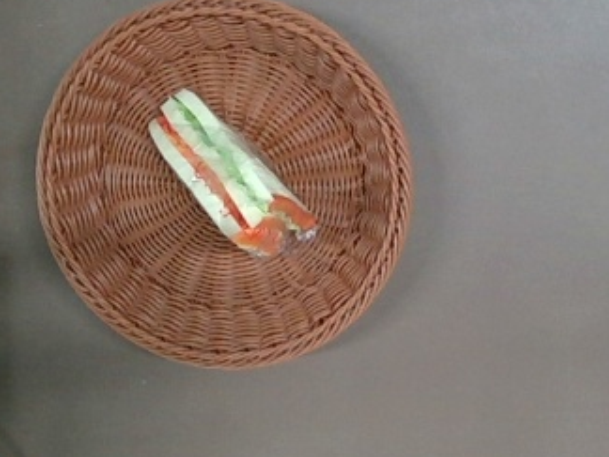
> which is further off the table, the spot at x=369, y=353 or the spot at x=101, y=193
The one that's higher is the spot at x=101, y=193.
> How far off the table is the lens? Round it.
The lens's height over the table is 62 cm.
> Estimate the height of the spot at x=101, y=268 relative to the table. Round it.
Relative to the table, the height of the spot at x=101, y=268 is 4 cm.
